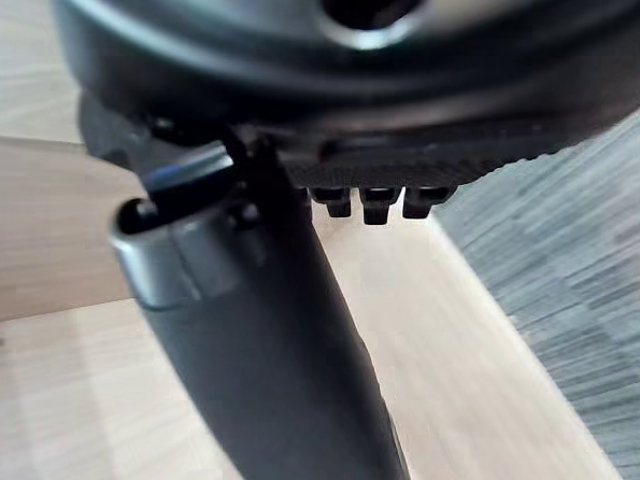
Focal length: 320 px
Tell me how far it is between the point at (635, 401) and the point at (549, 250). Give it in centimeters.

26.9

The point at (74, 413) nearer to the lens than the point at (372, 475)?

no

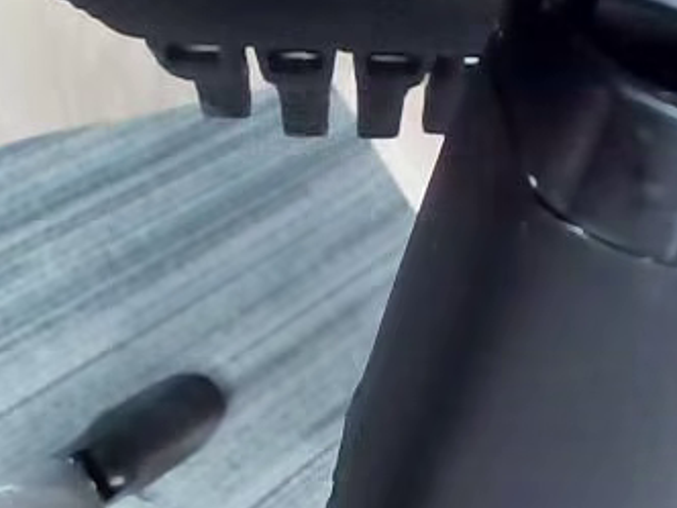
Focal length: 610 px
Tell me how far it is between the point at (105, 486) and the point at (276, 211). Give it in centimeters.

27.7

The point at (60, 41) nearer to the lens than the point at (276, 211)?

yes

